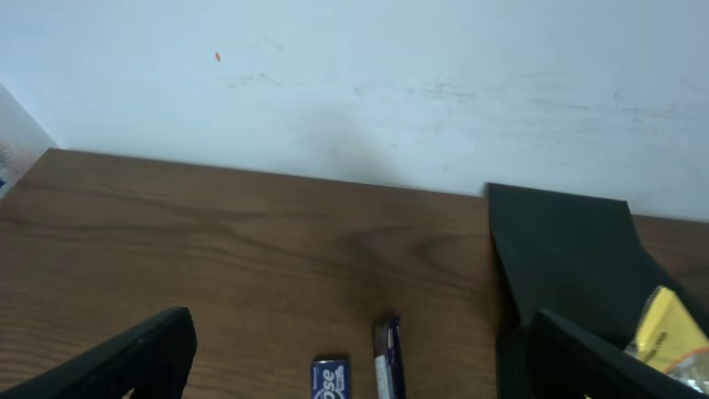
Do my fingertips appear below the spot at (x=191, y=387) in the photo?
No
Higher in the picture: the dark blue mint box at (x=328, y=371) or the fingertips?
The fingertips
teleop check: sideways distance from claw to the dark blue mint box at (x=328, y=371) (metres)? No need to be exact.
Left by 0.03m
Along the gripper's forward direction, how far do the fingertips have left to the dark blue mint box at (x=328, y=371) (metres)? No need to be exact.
About 0.18m
